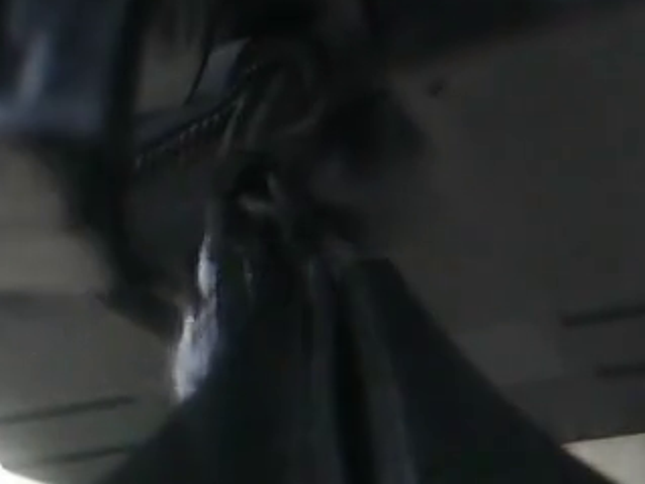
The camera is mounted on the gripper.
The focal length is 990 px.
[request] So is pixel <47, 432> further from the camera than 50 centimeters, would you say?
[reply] no
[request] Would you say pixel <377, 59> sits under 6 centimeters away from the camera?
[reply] no
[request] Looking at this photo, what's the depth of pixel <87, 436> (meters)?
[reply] 0.293 meters
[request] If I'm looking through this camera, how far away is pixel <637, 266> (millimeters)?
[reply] 199 millimeters
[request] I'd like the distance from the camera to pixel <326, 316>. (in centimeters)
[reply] 10.2 centimeters
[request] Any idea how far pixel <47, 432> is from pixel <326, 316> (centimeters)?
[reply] 20.7 centimeters
